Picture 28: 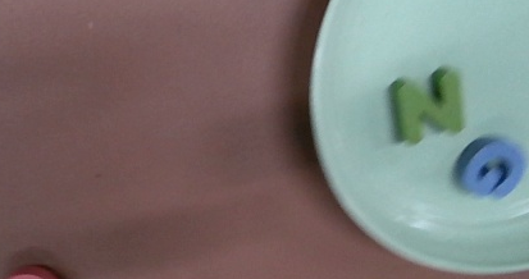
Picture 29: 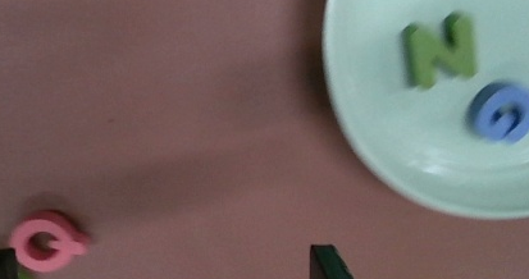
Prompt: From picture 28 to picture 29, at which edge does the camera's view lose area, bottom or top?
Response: top

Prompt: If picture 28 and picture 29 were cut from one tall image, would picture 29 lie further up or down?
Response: down

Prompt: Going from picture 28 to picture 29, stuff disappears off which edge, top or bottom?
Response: top

